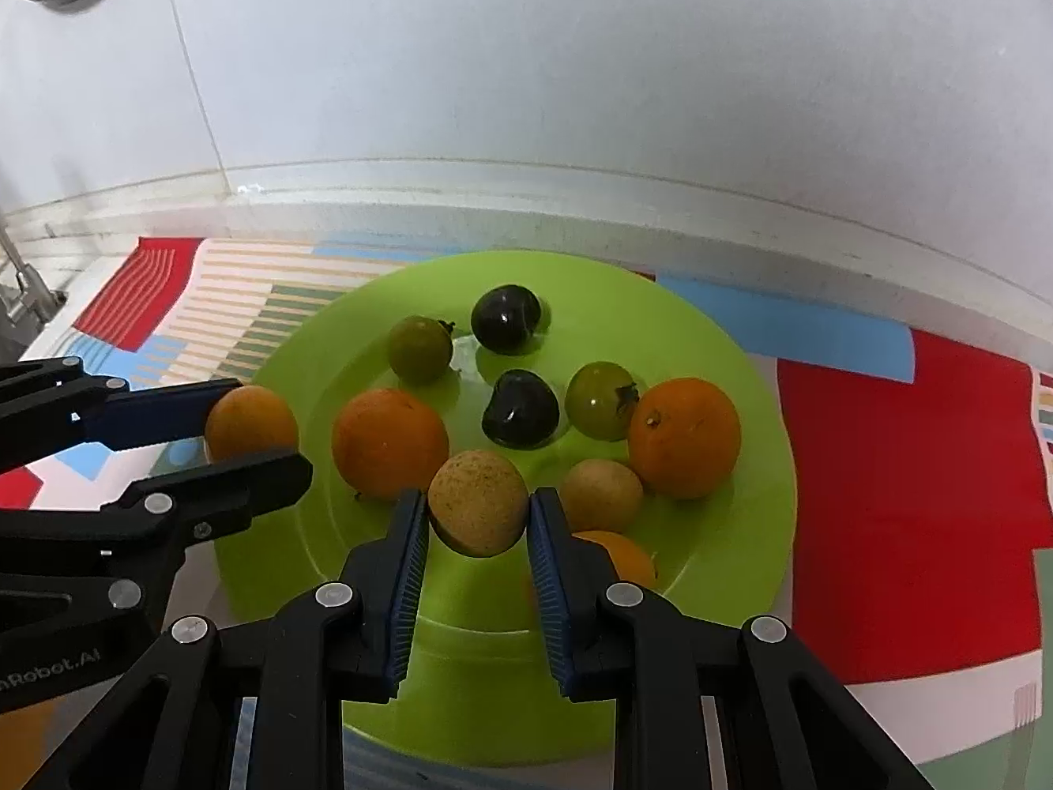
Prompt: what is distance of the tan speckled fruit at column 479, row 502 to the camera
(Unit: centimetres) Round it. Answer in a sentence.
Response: Relative to the camera, the tan speckled fruit at column 479, row 502 sits at a depth of 11 cm.

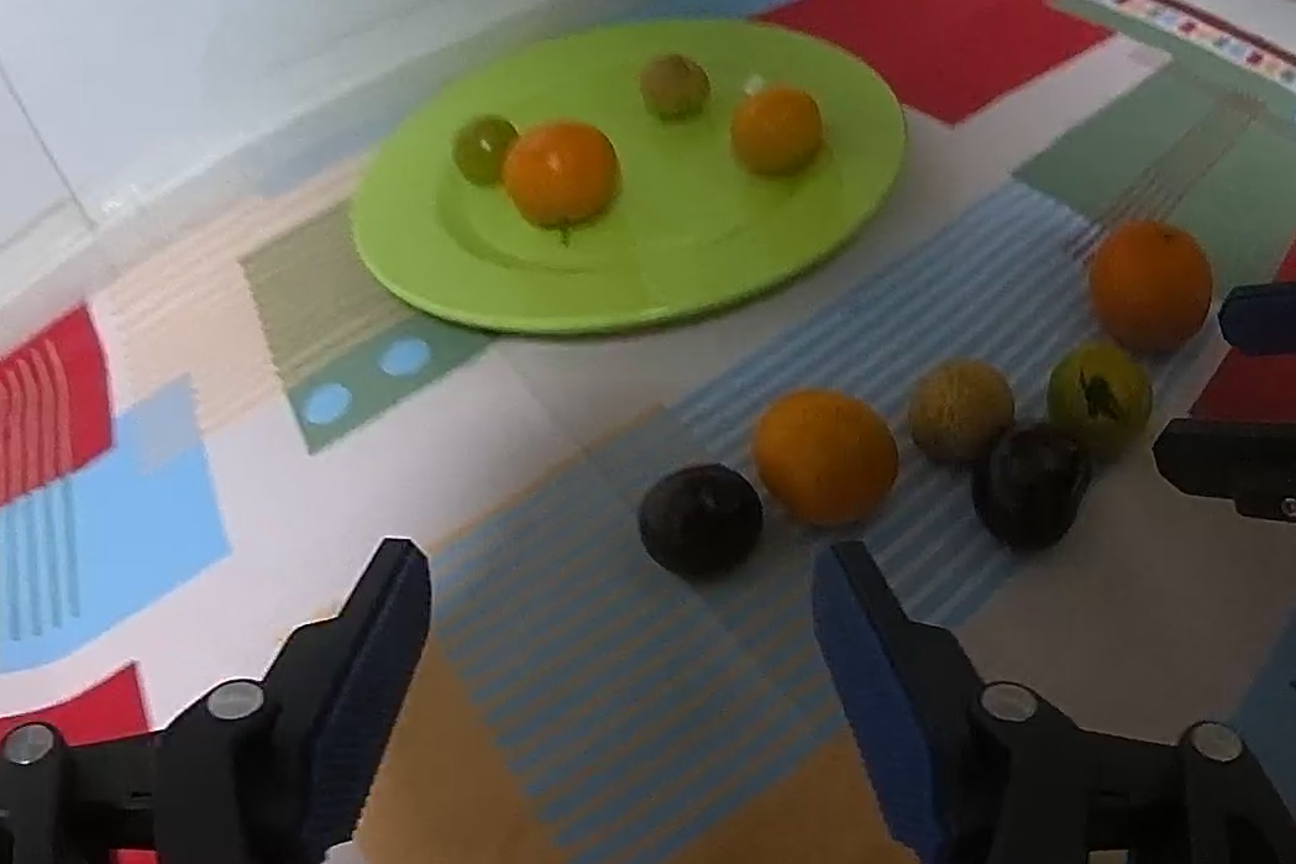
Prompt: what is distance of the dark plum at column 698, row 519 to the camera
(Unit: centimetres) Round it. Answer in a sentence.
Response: Relative to the camera, the dark plum at column 698, row 519 sits at a depth of 16 cm.

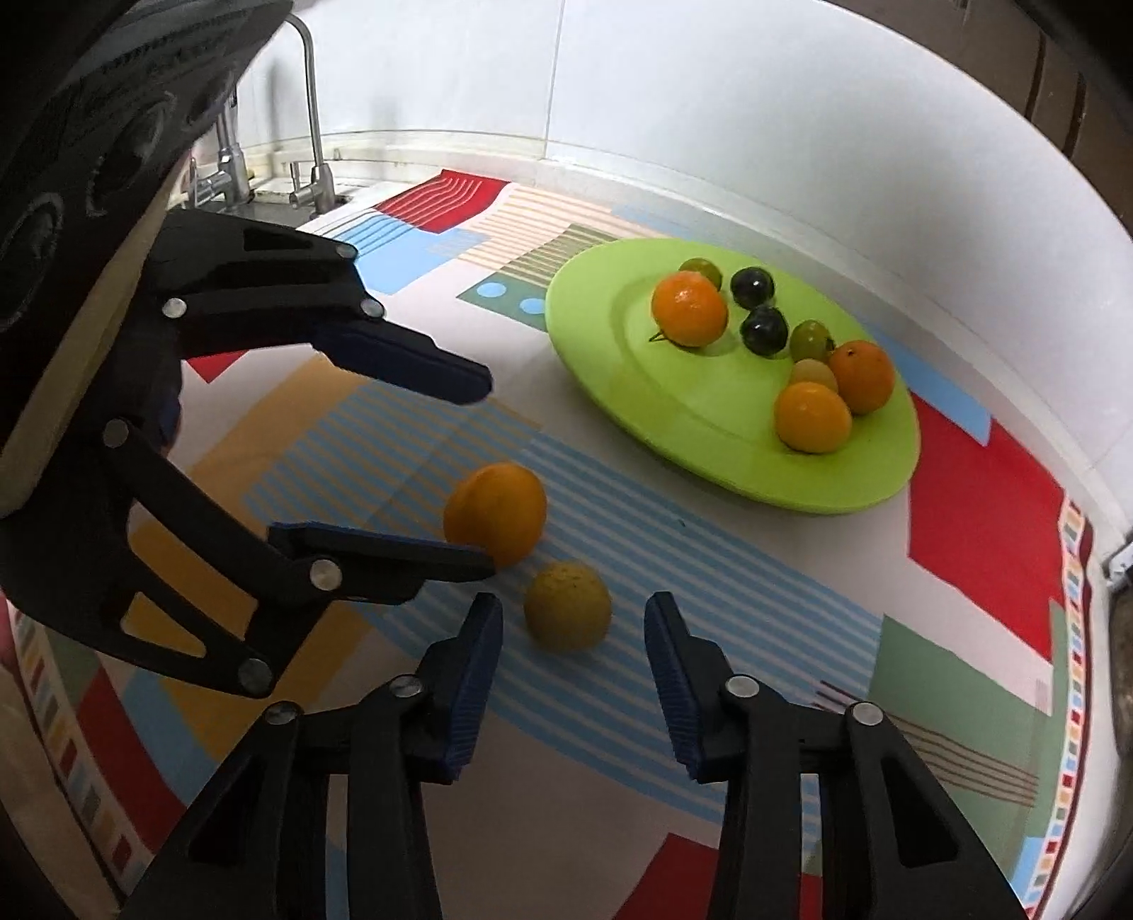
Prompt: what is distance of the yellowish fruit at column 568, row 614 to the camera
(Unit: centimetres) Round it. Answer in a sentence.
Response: Relative to the camera, the yellowish fruit at column 568, row 614 sits at a depth of 11 cm.

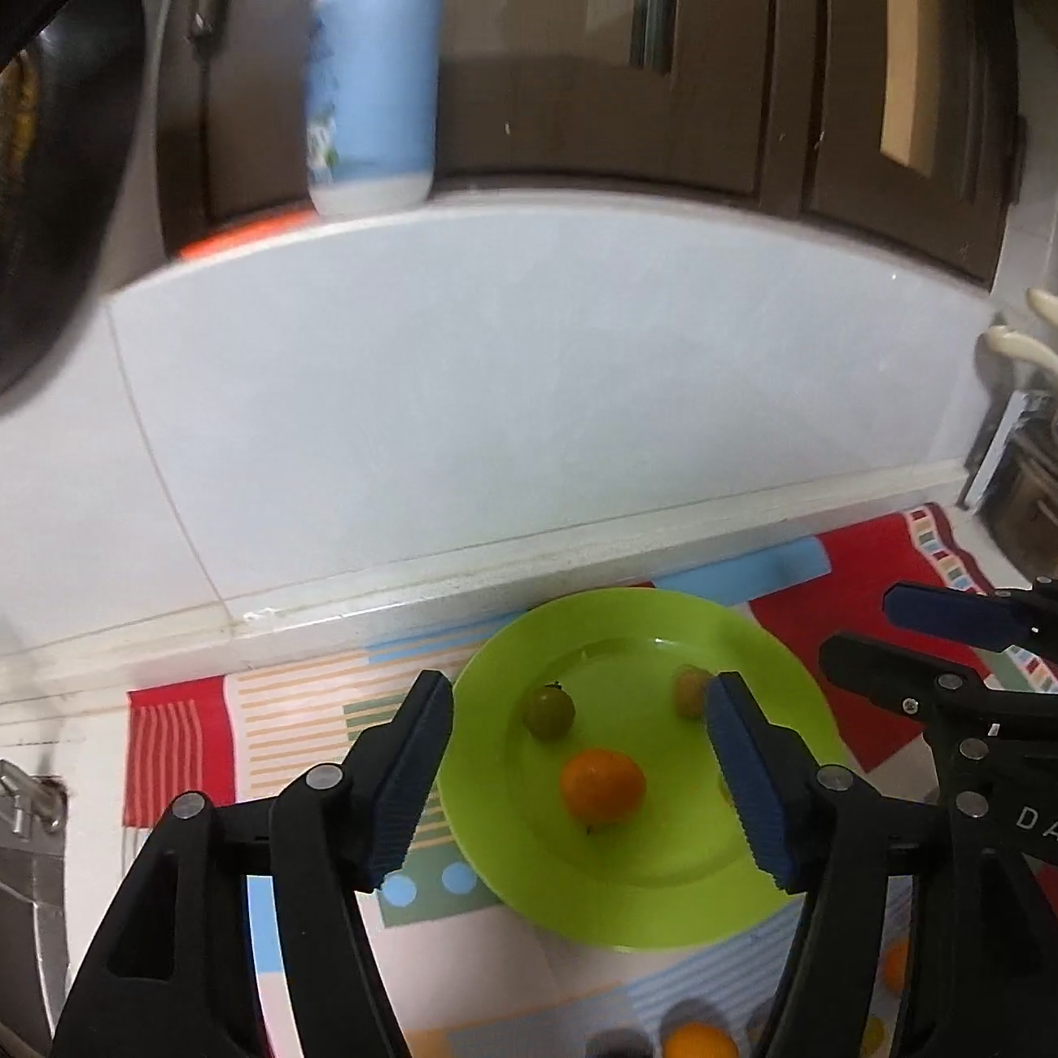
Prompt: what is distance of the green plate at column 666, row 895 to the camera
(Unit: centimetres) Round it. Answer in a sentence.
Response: Relative to the camera, the green plate at column 666, row 895 sits at a depth of 19 cm.

